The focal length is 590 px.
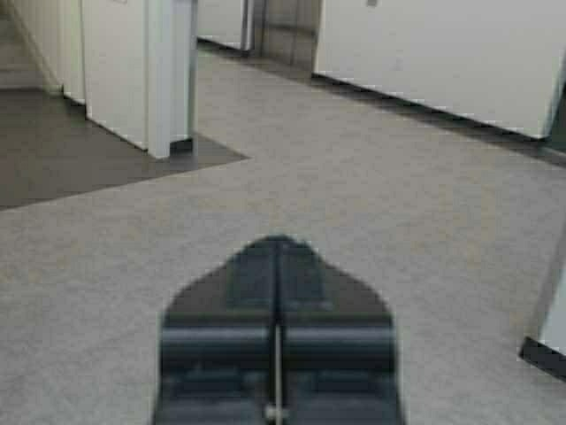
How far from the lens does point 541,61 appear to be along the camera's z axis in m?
4.629

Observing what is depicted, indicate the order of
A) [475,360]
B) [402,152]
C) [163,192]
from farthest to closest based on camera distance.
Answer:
[402,152], [163,192], [475,360]

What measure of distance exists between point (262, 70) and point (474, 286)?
4.384 meters

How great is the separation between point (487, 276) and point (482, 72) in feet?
9.602

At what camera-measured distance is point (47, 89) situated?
455.2 centimetres

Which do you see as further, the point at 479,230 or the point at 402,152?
the point at 402,152

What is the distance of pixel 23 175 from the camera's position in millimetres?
3068

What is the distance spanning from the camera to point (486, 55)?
4.910 metres

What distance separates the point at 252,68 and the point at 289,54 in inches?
20.36

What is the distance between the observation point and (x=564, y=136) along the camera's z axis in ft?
15.350

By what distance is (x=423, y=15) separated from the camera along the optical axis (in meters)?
5.222

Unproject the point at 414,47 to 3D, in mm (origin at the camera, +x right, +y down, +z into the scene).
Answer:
(1199, -1654, 5344)

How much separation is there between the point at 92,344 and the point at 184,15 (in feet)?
6.810

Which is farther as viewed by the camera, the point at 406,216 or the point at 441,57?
the point at 441,57

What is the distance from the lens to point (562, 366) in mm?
1988

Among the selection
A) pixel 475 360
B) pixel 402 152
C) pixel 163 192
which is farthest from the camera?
pixel 402 152

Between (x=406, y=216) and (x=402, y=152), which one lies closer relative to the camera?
(x=406, y=216)

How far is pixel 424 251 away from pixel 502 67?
109.71 inches

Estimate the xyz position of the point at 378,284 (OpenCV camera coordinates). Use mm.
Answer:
(394, 232, 2408)

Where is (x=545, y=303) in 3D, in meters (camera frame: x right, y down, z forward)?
(0.893, 0.256, 1.990)

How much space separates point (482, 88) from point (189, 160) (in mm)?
2812

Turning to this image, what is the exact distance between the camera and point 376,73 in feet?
18.632

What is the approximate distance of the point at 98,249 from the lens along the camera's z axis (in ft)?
8.047
